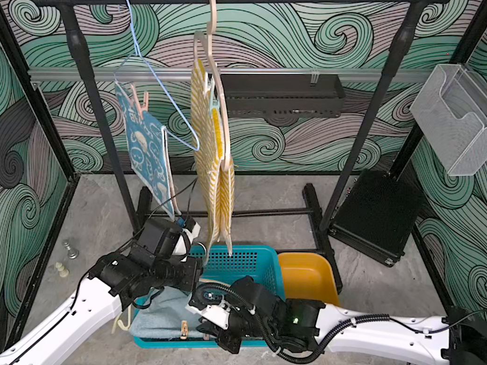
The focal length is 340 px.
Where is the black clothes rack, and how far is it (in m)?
(327, 216), 0.976 m
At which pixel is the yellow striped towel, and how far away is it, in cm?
(218, 187), 64.1 cm
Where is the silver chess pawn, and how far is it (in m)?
(73, 254), 1.004 m
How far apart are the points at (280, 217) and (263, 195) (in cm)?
10.9
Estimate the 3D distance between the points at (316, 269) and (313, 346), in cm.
44.8
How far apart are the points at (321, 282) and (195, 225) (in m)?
0.448
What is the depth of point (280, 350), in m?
0.571
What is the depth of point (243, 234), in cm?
107.2
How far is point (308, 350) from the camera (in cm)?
55.6
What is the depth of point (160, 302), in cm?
88.9
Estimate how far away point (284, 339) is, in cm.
56.8
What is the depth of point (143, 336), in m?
0.754
